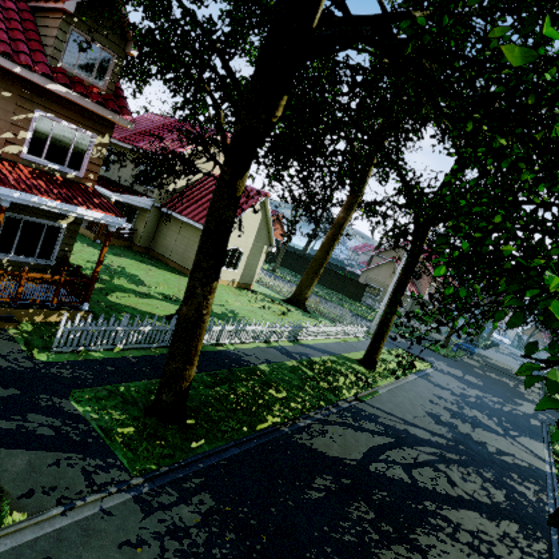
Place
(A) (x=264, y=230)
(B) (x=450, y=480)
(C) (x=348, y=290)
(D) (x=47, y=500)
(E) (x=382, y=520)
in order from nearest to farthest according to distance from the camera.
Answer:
(D) (x=47, y=500), (E) (x=382, y=520), (B) (x=450, y=480), (A) (x=264, y=230), (C) (x=348, y=290)

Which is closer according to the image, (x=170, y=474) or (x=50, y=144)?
(x=170, y=474)

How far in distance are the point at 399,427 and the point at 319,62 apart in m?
13.8

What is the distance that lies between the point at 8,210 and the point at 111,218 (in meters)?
2.87

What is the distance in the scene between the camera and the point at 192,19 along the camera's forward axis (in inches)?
343

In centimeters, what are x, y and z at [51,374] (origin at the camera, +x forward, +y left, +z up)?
(944, 528, -217)

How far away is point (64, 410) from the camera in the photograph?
8.45 meters

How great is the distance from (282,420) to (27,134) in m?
10.8

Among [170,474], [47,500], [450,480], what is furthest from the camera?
[450,480]

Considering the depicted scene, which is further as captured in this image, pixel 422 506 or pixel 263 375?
pixel 263 375

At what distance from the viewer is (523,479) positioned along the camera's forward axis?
16.6m

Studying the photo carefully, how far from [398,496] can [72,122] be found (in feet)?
44.8

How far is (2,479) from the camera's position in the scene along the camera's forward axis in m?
6.28

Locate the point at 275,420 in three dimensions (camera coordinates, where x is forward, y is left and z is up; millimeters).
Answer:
(12392, 179, -4037)

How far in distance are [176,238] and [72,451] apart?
20.6 metres

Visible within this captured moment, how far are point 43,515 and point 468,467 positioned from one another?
13870 mm

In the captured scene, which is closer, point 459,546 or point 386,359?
point 459,546

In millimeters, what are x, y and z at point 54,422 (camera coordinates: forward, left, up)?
(7969, 4394, -2758)

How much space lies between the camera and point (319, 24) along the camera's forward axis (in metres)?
8.20

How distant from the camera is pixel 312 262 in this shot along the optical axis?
31.2 metres

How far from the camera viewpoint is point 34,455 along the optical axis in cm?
700

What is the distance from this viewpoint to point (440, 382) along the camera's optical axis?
2753 cm

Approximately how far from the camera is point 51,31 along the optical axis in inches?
429
